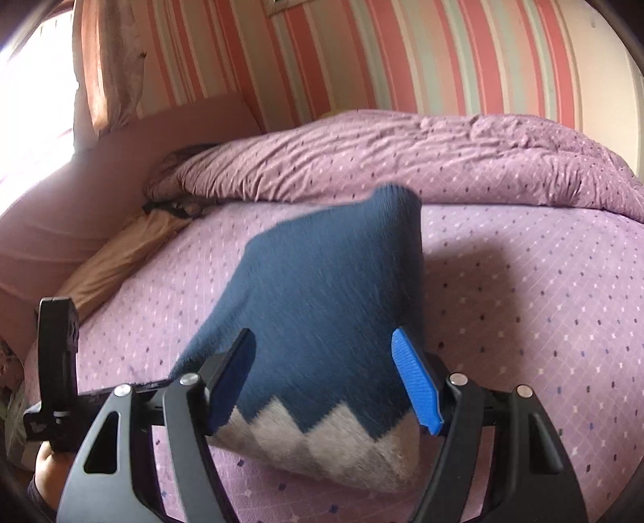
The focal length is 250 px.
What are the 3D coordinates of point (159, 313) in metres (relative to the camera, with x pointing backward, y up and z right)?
(-0.416, -0.097, -0.326)

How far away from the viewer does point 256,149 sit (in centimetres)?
69.6

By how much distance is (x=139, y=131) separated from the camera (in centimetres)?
85.9

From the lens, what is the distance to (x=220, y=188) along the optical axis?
0.737 meters

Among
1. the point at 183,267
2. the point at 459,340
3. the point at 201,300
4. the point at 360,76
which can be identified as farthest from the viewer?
the point at 360,76

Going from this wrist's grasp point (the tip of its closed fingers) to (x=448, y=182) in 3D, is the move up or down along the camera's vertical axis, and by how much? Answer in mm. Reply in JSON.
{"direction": "up", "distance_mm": 211}

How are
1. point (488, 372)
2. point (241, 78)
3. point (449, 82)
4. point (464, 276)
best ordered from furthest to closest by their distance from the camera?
point (241, 78)
point (449, 82)
point (464, 276)
point (488, 372)

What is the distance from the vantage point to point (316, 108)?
1349 millimetres

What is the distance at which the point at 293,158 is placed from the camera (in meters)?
0.622

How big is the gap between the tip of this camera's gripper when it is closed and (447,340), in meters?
0.191

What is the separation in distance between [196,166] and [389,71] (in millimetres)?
1133

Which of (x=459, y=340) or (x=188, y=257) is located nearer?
(x=459, y=340)

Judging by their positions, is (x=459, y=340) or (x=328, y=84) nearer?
(x=459, y=340)

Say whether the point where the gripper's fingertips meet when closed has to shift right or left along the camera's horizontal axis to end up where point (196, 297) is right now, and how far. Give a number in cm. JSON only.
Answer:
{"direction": "left", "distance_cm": 24.2}

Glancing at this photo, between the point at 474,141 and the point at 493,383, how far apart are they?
57.3 cm

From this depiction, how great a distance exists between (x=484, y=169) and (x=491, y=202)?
0.076 m

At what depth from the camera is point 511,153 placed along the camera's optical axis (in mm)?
435

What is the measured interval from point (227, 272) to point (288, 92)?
1427 mm

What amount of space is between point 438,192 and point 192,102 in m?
1.496

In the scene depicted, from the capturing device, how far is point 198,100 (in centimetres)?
116.2

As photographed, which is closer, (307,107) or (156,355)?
(156,355)

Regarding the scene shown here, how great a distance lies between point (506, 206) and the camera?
17.13 inches

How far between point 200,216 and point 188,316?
54.0 cm

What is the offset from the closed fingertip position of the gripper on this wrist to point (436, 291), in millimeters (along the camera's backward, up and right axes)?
(-182, 1, 153)

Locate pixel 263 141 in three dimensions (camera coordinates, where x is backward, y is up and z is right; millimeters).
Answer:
(-711, 395, -187)

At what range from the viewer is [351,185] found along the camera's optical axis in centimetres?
55.6

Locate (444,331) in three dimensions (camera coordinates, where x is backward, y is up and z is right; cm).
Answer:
(-25.9, -7.8, 14.2)
